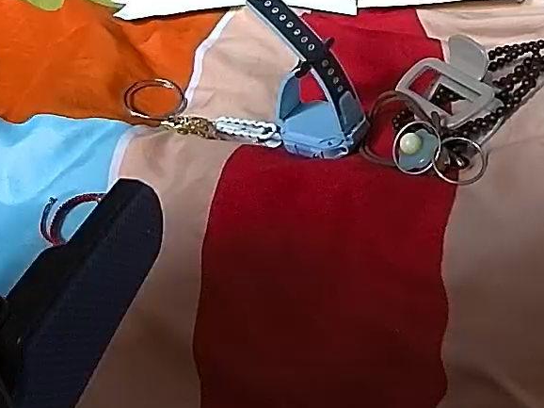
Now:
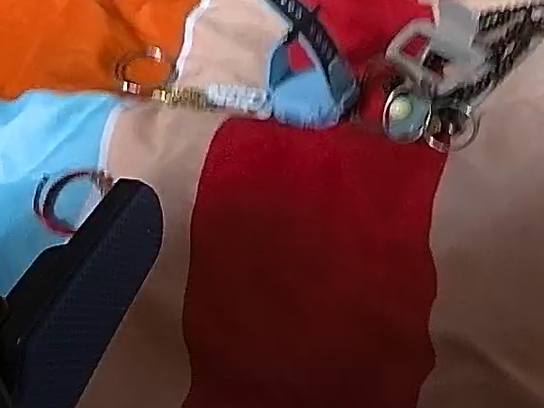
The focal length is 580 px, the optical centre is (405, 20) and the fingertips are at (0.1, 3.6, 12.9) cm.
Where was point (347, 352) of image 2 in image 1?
[360, 377]
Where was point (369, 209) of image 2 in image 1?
[380, 239]
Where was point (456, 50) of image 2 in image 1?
[466, 86]
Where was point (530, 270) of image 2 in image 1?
[540, 301]
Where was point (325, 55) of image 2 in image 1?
[336, 88]
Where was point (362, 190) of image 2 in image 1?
[373, 221]
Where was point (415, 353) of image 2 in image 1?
[426, 377]
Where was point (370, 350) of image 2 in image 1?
[381, 372]
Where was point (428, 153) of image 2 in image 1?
[438, 185]
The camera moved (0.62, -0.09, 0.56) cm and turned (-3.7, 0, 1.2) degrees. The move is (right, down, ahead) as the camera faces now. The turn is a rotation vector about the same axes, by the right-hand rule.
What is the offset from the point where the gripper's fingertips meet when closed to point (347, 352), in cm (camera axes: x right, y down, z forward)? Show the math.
Match in image 1: (360, 377)
Lens distortion: too large to triangulate
Depth ~ 17.3 cm
Right of the camera ~ -2.0 cm
Down from the camera ~ 11.3 cm
From the fingertips = (right, down, depth) - fingertips = (-2.0, 11.3, 17.3) - (0.1, 3.6, 12.9) = (-2.1, 7.7, 4.4) cm
Would closing now pinch that exact spot? no
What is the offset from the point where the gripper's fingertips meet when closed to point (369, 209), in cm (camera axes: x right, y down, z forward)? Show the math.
Match in image 1: (380, 239)
Lens distortion: noticeable, but triangulation still works here
Corrected for the turn = (380, 239) rotated by (3.7, 0, -1.2) degrees = (385, 198)
Parallax in x = 385 - 369 = 16 px
Pixels from centre = 385 - 405 = -20 px
Depth = (focal length * move right - pixels from centre * move ahead) / parallax = (580 * 0.62 - (-20) * 0.56) / 16 = (359.6 - (-11.2)) / 16 = 370.8 / 16 = 23.2 cm
Right of the camera ~ -1.5 cm
Down from the camera ~ 7.8 cm
From the fingertips = (right, down, depth) - fingertips = (-1.5, 7.8, 23.2) - (0.1, 3.6, 12.9) = (-1.6, 4.2, 10.3) cm
Would closing now pinch that exact spot? no
